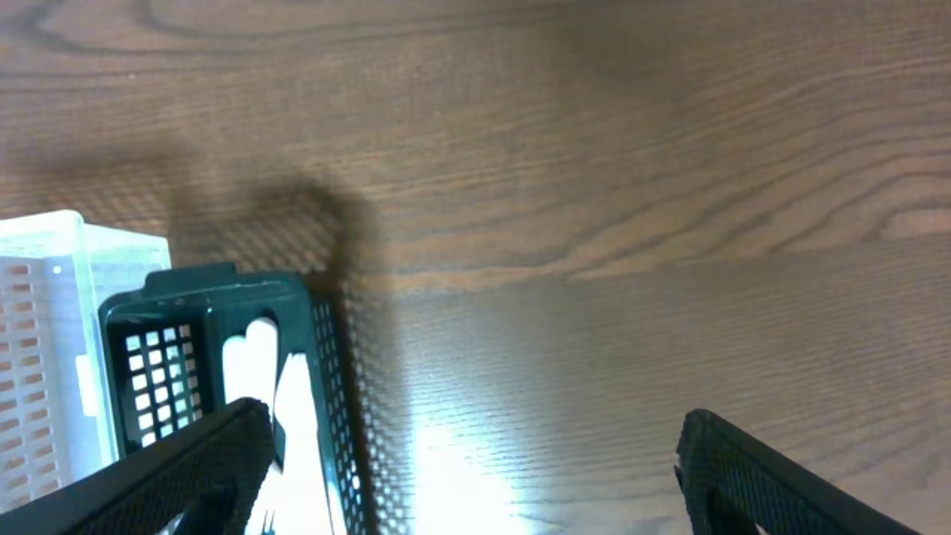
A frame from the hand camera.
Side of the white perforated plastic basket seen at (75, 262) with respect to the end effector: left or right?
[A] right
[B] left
[B]
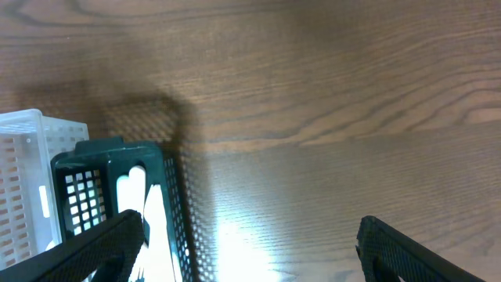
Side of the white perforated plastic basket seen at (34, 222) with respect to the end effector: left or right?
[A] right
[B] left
[B]
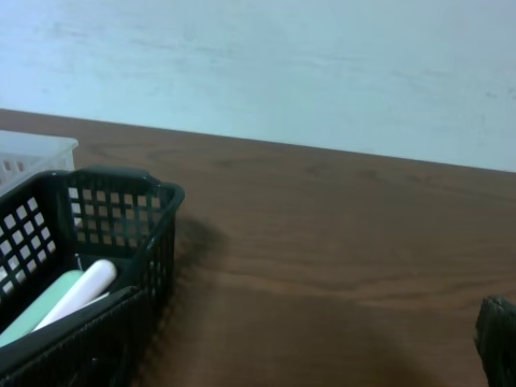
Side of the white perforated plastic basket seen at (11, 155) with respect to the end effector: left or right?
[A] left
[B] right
[A]
